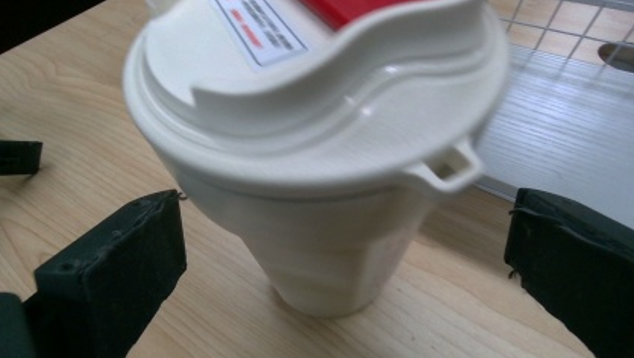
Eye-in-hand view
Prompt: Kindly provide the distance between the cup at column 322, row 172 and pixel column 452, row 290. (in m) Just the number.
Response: 0.153

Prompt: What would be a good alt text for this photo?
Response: A white lidded plastic container stands between two dark gripper fingers.

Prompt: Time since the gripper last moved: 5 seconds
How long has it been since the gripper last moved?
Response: 5 seconds

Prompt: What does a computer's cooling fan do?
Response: It moves air past the hot parts to keep them from overheating.

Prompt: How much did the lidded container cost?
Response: I can't tell from the photo.

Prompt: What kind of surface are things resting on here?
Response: They are on a light surface with a wood-grain look.

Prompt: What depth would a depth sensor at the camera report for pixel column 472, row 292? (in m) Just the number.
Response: 0.176

